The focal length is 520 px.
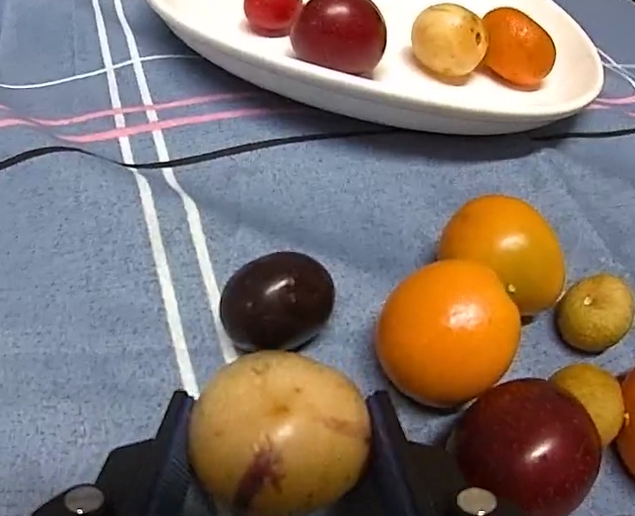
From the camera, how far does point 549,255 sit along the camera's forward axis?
146 millimetres

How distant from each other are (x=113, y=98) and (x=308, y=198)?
98 millimetres

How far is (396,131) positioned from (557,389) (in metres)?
0.128

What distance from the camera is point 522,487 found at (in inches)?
3.85

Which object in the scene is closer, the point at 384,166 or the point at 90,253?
the point at 90,253

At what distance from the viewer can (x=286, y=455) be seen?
95 millimetres

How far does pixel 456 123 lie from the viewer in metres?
0.189

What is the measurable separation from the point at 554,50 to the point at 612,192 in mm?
83

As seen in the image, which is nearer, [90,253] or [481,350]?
[481,350]

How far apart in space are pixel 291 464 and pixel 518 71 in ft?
0.727

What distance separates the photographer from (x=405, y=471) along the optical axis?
0.087 meters

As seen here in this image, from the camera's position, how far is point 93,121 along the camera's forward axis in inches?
7.54

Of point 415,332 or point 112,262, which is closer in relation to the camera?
point 415,332

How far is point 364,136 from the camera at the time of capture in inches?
7.95

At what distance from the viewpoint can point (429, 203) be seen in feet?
0.619

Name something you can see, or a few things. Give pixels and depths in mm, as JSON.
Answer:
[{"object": "yellow fruit", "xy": [279, 434], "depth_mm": 96}]

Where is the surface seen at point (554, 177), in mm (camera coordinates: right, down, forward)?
(103, -35, 205)

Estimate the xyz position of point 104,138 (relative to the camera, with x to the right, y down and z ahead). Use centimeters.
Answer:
(-8.3, -4.8, 18.6)
